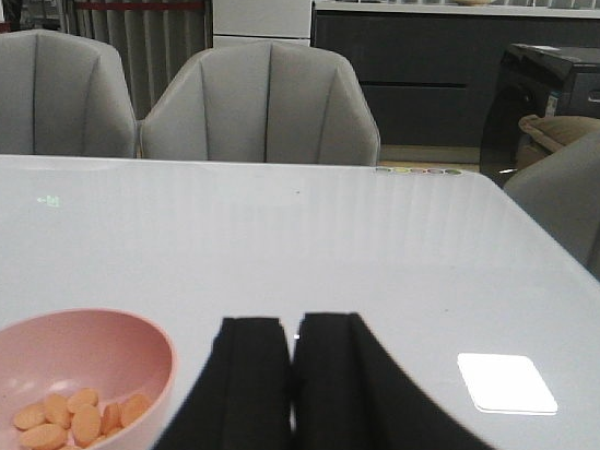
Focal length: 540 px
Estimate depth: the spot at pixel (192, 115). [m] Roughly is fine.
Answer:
~1.11m.
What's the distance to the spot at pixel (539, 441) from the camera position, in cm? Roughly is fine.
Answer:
~36cm.
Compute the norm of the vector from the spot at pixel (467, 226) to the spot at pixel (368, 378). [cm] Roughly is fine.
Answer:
~62cm.
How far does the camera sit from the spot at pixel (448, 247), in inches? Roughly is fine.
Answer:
~25in.
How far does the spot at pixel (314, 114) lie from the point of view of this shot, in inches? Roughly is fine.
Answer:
~44in.
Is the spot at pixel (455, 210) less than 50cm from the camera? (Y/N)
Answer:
N.
